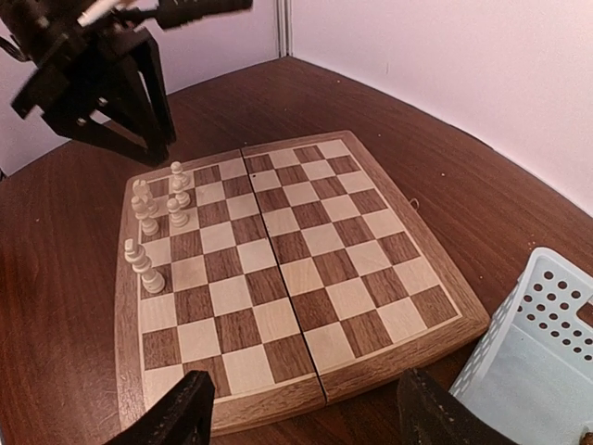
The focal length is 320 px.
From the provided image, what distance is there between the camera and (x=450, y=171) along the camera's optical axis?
37.7 centimetres

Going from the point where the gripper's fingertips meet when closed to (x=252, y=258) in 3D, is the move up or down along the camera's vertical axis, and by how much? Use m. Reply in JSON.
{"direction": "up", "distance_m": 0.023}

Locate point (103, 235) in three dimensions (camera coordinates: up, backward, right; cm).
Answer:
(-1.8, -30.7, -22.3)

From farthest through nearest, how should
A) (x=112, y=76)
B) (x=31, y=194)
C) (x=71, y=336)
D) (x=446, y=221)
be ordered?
(x=31, y=194)
(x=446, y=221)
(x=71, y=336)
(x=112, y=76)

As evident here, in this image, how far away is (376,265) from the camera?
0.25 metres

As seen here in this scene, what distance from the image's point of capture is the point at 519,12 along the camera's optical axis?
0.980 feet

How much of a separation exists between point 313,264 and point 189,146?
0.900 feet

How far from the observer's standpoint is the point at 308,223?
283 mm

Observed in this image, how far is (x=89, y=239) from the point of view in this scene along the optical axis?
0.30 meters

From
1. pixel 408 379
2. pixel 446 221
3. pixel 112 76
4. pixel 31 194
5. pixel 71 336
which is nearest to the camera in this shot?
pixel 408 379

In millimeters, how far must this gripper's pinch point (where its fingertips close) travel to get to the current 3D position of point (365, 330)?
130

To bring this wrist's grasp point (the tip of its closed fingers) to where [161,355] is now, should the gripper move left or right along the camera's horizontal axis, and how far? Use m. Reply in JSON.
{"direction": "left", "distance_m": 0.102}

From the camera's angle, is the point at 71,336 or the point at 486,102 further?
the point at 486,102

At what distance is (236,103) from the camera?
51.0 cm

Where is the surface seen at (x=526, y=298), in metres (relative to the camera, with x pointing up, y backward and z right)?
(-0.065, -0.206, 0.185)

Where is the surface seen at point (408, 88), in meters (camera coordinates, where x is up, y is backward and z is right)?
(0.245, -0.529, 0.200)

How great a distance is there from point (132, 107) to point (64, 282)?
228mm

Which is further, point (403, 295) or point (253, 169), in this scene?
point (253, 169)

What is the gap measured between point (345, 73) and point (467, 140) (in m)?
0.33

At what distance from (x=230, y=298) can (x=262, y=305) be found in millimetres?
26

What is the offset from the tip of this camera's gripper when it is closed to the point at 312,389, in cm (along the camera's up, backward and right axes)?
(-5.5, -9.1, 0.6)

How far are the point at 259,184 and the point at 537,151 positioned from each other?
419mm

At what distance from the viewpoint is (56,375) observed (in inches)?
7.69

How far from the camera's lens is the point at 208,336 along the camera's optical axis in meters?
0.21

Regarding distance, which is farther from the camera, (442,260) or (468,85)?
(468,85)

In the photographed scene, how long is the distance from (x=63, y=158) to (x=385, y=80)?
61.1 centimetres

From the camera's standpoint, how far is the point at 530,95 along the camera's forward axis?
1.153ft
